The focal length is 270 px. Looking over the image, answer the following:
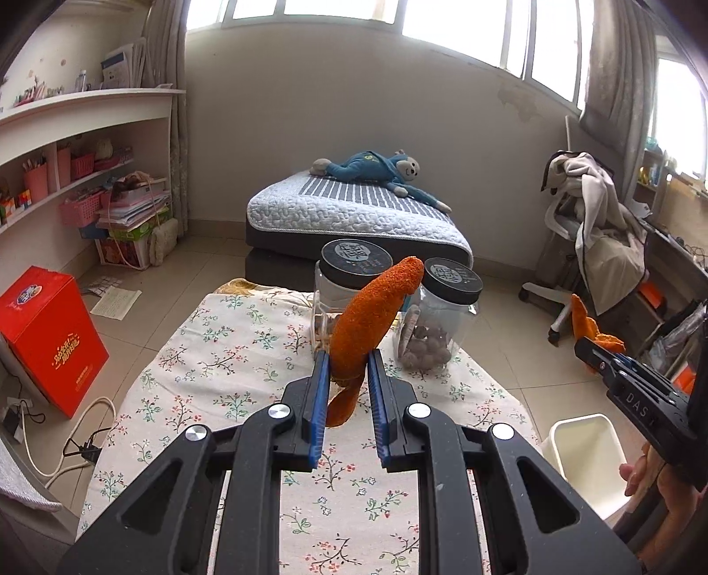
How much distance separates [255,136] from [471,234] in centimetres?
111.8

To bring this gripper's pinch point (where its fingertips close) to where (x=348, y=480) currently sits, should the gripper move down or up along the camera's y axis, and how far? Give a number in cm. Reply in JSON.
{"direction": "down", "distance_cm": 17.9}

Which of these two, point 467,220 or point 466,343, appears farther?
point 467,220

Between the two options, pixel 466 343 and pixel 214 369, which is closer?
pixel 214 369

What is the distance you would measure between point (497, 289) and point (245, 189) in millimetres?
1313

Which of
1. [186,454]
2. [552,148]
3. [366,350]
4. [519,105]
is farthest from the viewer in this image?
[552,148]

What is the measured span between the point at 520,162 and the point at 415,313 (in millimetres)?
1179

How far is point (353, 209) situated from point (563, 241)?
1.095 m

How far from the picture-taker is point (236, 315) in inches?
17.38

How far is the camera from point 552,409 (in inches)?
25.89

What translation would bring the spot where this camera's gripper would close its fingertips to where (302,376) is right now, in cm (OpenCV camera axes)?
(-6.5, 8.4, 24.1)

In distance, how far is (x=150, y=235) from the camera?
901mm

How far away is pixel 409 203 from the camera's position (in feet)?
2.462

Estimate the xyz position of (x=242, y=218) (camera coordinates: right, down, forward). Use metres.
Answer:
(-0.506, -0.355, 1.204)

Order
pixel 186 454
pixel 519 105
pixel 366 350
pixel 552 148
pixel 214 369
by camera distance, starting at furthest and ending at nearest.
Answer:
pixel 552 148 > pixel 519 105 > pixel 214 369 > pixel 366 350 > pixel 186 454

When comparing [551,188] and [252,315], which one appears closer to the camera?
[252,315]

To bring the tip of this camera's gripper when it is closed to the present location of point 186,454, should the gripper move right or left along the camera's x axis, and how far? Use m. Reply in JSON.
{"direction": "left", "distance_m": 0.041}

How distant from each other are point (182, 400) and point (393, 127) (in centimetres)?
115.2

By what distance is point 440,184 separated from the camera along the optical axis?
43.98 inches

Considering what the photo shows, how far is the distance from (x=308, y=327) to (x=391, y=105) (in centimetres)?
98.2

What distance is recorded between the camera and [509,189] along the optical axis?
3.619ft

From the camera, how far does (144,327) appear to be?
0.693 metres

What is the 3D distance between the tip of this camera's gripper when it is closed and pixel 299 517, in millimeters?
224

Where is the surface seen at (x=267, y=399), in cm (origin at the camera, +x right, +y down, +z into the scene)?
(-10.6, 13.9, 32.8)

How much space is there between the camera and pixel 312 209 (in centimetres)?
61.6

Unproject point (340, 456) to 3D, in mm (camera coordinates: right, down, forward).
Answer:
(-9, 194, 283)

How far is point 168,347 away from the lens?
368 mm
